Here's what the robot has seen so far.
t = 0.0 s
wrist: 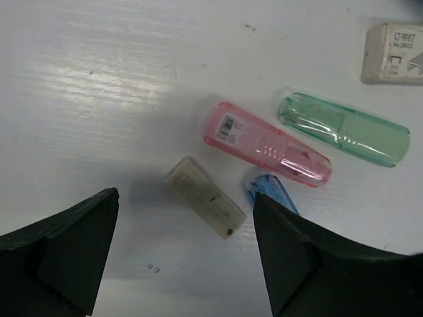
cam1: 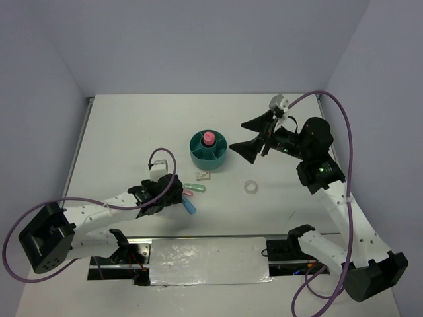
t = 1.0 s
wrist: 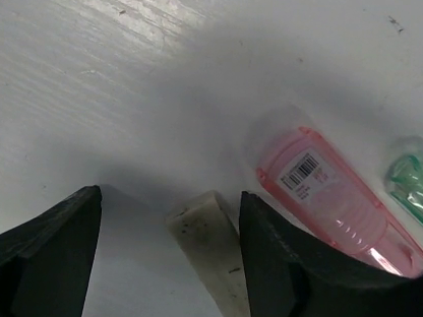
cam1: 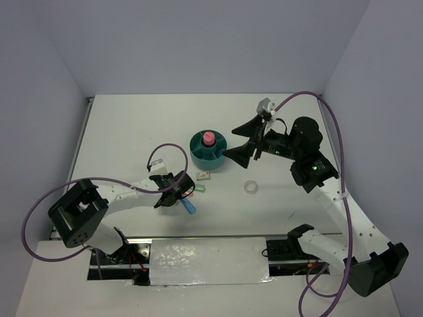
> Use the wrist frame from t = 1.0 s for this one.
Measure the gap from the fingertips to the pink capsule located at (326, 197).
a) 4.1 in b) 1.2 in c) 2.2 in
c) 2.2 in
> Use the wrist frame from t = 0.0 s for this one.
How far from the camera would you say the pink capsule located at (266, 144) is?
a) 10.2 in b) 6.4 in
b) 6.4 in
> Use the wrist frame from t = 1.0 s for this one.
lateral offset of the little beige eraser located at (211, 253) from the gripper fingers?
right 0.7 in
